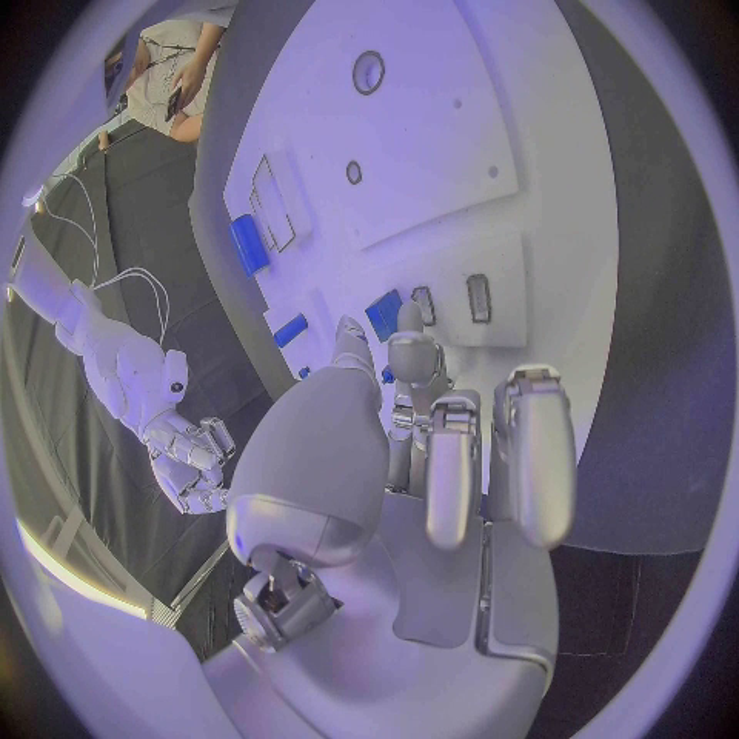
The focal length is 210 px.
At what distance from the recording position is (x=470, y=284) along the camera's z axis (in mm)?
106

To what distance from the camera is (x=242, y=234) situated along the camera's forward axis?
20.0cm

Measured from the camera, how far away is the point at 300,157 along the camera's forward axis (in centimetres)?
13.0

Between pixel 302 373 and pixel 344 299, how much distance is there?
0.453 feet

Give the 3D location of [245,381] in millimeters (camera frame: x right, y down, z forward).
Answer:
(-701, 42, 1027)

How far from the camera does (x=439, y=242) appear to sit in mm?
110

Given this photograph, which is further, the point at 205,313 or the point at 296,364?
the point at 205,313

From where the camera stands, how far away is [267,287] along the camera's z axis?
0.27 m

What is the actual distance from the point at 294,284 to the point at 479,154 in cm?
20.9

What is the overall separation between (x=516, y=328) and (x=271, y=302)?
30.4cm

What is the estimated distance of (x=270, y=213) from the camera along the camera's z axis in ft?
0.54

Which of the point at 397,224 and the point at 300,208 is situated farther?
the point at 300,208

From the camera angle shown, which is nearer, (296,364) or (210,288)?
(296,364)

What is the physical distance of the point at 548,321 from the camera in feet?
0.30

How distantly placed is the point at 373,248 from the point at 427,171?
0.06 metres

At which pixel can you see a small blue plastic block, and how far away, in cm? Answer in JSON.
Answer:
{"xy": [382, 313], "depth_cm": 13.1}

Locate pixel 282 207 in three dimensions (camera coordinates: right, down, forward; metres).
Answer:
(-0.077, -0.112, 0.148)

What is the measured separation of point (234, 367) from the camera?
0.97 meters
